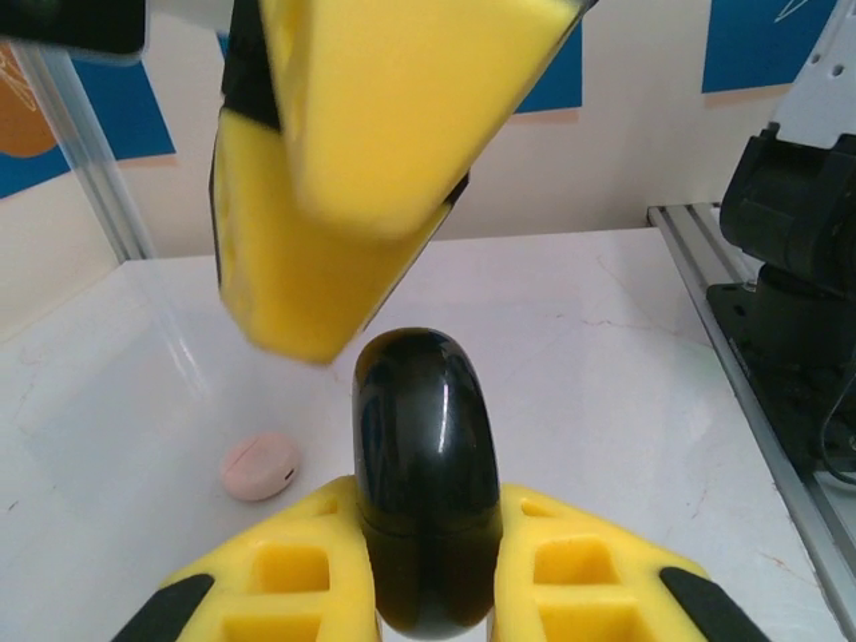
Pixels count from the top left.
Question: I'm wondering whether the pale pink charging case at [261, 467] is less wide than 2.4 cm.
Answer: No.

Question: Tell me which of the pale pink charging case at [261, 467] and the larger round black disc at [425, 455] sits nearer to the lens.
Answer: larger round black disc

